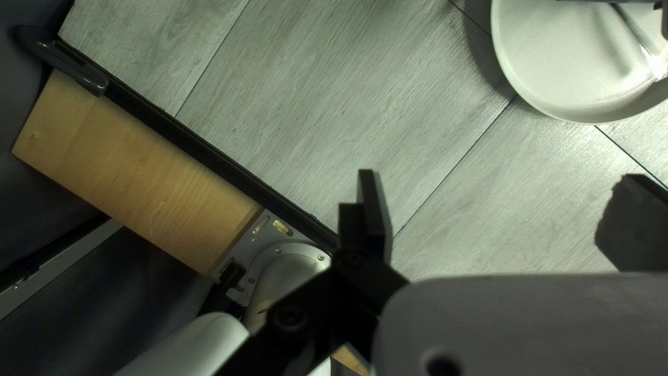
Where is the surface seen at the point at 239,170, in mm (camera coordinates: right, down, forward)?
(-110, -21, 459)

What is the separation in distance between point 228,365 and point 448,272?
477 millimetres

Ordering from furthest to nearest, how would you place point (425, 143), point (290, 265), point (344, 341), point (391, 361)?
point (425, 143) > point (290, 265) > point (344, 341) > point (391, 361)

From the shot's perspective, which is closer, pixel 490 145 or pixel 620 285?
pixel 620 285

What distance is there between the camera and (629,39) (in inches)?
17.66

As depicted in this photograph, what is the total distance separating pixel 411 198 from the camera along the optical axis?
50.0 centimetres

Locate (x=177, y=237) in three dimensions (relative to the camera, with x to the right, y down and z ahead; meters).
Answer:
(-0.187, 0.060, 0.473)

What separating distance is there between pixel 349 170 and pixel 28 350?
0.437m

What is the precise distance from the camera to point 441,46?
45.3 centimetres

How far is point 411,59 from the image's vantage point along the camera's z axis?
456 millimetres

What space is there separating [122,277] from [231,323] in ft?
1.422

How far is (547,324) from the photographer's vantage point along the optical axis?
0.238 feet

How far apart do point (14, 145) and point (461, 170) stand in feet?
1.752

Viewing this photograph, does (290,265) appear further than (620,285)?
Yes

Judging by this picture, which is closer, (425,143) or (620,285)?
(620,285)

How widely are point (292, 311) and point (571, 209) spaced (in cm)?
51.1

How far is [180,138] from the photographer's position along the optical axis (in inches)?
17.31

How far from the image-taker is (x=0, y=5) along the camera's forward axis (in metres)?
0.371

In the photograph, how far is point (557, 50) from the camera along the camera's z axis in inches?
17.79

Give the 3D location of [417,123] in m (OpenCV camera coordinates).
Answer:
(0.100, -0.077, 0.476)

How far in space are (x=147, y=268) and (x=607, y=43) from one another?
27.56 inches

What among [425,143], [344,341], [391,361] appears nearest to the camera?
[391,361]

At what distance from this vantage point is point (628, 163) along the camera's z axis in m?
0.487
